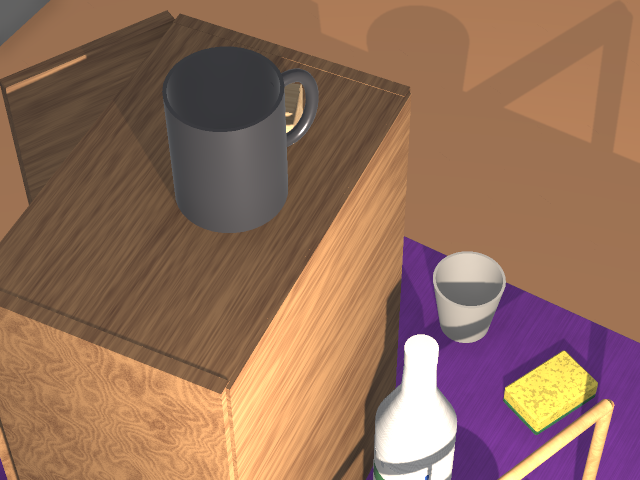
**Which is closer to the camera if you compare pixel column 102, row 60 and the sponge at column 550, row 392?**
pixel column 102, row 60

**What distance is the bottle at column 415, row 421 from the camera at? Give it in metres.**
1.3

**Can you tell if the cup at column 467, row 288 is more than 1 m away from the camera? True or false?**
true

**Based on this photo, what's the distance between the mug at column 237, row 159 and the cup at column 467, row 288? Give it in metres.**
0.7

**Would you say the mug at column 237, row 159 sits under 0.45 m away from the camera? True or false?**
false

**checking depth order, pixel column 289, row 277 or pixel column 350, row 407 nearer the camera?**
pixel column 289, row 277

